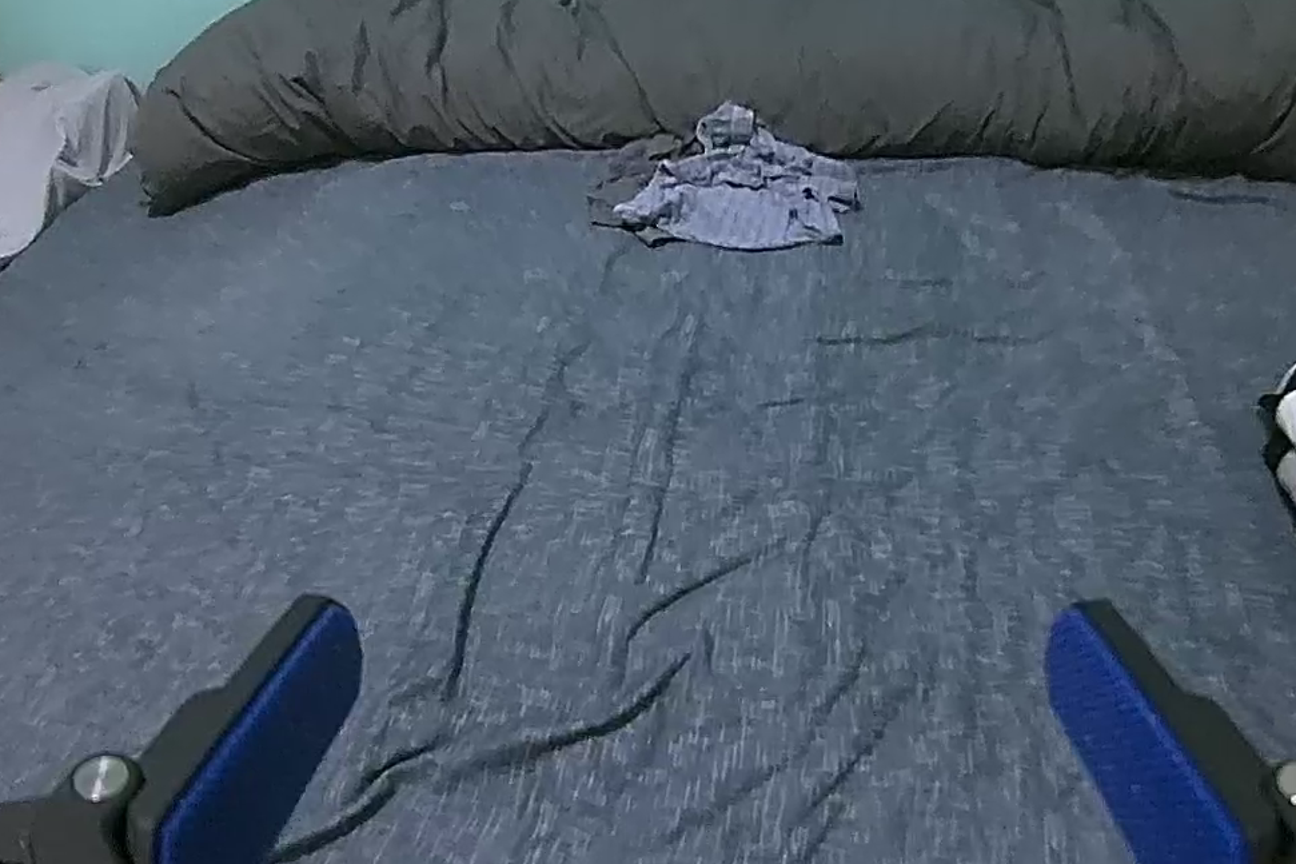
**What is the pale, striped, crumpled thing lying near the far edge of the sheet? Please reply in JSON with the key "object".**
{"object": "crumpled cloth or garment"}

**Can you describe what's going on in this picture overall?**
A gripper with two open fingers is held over a wrinkled, grey-blue sheet that looks like bedding. Some crumpled fabric lies toward the far side, in front of a long, dark grey padded shape. A bit of a pale green wall and some white cloth show in the upper left corner.

**Judging by the image, how wide do you think the object at (732,187) is? In millimetres, please.**
around 222 millimetres

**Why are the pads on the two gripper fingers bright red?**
The pads on the gripper fingers are actually blue, not red.

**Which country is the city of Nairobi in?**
Nairobi is in Kenya.

